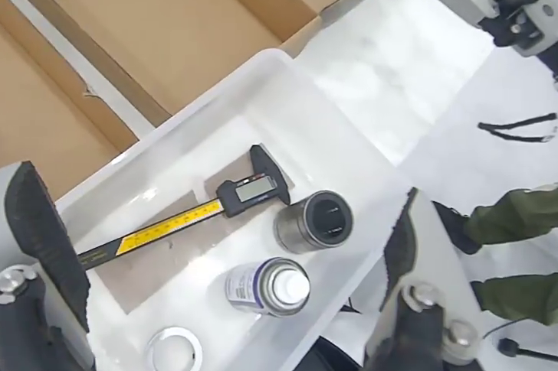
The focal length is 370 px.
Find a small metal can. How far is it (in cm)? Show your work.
Location: (275, 288)
Edges: (267, 259), (267, 314)
Size in the image = 314 − 259 = 55 px
Physical size ≈ 3.8 cm
Depth = focal length × physical size ÷ size in the image = 370 × 3.8 ÷ 55 = 25.6 cm
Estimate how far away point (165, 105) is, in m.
0.397
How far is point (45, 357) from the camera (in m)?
0.073
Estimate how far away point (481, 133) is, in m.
1.547
